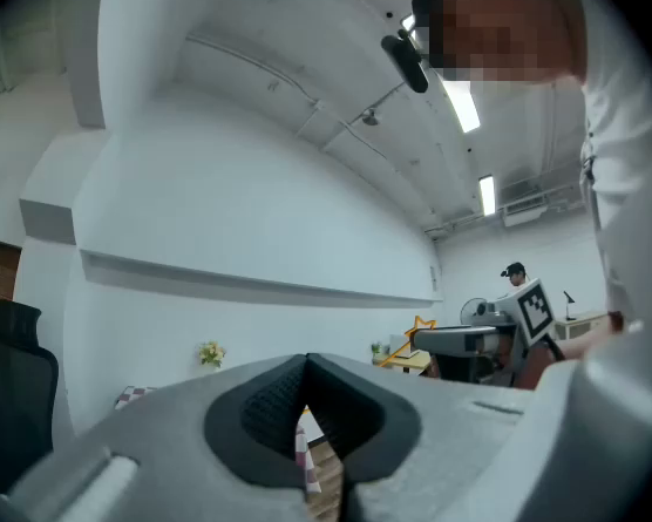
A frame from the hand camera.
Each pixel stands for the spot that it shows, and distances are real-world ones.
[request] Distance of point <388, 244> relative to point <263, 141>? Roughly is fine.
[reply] Roughly 2.0 metres.
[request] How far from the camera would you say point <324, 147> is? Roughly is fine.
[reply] Roughly 1.9 metres.
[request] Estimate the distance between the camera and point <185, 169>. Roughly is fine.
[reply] Roughly 0.9 metres.
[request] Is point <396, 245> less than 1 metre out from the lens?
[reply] No.
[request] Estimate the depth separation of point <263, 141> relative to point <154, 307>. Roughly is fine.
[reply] Roughly 0.7 metres.
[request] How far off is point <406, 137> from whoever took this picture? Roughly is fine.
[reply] Roughly 2.0 metres.
